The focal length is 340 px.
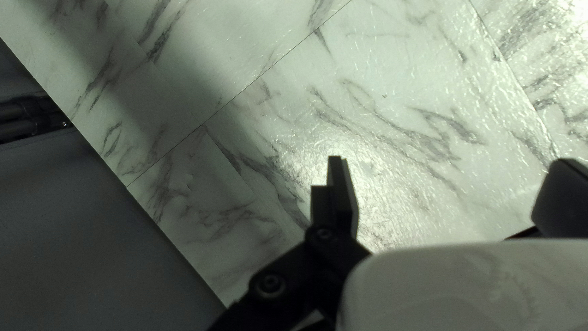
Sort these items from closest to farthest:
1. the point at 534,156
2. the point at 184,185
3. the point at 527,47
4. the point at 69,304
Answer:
the point at 527,47 → the point at 534,156 → the point at 69,304 → the point at 184,185

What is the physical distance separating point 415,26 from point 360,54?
0.057 metres

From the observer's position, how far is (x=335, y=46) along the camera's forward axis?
355 mm

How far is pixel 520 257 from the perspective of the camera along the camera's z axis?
71mm

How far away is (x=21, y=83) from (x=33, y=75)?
0.027m

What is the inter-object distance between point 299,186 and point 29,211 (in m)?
0.315

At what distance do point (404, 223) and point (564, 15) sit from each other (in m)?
0.249

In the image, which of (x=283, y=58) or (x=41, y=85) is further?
(x=41, y=85)

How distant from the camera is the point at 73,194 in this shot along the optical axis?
17.56 inches

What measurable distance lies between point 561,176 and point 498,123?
0.239 m

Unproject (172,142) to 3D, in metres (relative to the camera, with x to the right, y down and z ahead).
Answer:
(-0.155, -0.030, 0.437)

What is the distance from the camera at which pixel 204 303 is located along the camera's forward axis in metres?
0.498

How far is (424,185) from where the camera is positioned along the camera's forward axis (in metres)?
0.379

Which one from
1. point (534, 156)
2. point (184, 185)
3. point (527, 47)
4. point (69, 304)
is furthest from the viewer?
point (184, 185)

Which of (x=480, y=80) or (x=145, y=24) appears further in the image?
(x=145, y=24)

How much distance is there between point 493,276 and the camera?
67 millimetres

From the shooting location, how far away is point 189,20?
384 millimetres

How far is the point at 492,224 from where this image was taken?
374 mm

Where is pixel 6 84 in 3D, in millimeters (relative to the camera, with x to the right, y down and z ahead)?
(-376, -105, 452)

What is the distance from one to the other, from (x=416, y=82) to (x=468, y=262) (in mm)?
309

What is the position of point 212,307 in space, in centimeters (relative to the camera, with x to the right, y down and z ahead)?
(-12.1, 21.0, 50.3)

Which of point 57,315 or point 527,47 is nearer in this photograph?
point 527,47

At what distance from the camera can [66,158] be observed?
1.536 ft
